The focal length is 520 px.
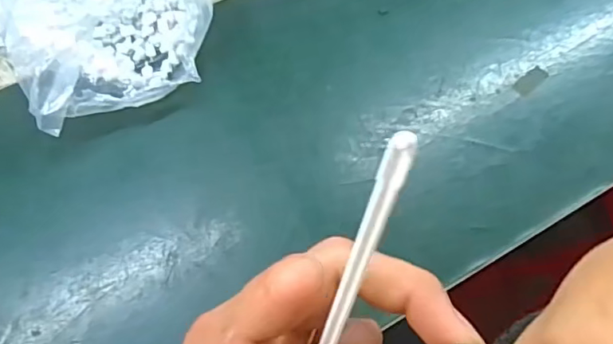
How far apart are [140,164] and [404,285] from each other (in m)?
0.252

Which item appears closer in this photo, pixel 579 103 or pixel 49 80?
pixel 49 80

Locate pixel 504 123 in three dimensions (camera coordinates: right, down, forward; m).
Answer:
(0.153, -0.039, 0.430)

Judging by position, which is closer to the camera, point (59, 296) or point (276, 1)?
point (59, 296)

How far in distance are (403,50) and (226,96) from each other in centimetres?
15.6

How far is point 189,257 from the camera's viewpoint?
350 mm

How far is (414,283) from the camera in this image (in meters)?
0.181

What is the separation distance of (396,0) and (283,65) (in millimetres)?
123

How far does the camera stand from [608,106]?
0.445 metres

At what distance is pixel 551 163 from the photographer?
41.8 cm

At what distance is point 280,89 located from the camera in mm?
417

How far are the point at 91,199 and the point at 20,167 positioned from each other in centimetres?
6.4

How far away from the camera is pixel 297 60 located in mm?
431

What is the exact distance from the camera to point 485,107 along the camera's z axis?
0.434 metres

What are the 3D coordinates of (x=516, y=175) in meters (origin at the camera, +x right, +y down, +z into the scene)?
(0.153, 0.002, 0.411)

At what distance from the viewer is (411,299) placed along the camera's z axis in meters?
0.180

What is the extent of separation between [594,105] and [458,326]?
0.337m

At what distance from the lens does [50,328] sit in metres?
0.319

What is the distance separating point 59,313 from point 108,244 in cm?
5.3

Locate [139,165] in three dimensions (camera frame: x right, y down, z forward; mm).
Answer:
(-124, -5, 374)

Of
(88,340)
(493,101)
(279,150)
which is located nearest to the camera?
(88,340)

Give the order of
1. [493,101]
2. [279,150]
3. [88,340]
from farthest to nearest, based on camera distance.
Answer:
[493,101] > [279,150] > [88,340]

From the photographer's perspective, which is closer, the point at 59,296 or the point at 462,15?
the point at 59,296
